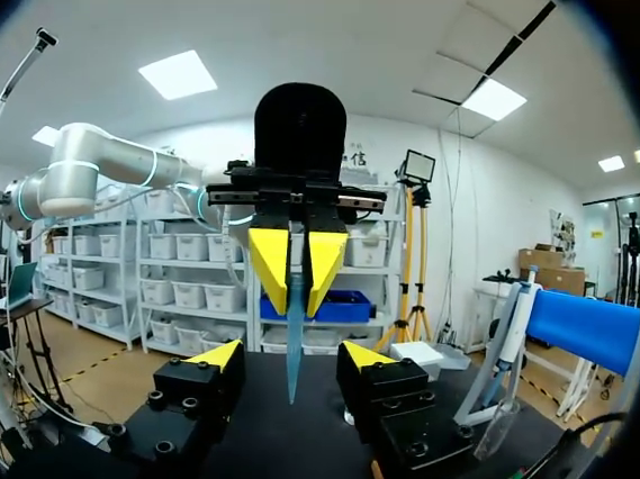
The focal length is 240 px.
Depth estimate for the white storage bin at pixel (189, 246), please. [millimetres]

About 1932 mm from the camera.

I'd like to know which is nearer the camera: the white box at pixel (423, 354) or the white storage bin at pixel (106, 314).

Pretty sure it's the white box.

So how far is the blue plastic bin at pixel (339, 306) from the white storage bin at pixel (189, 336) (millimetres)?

Somewhere around 1301 mm.

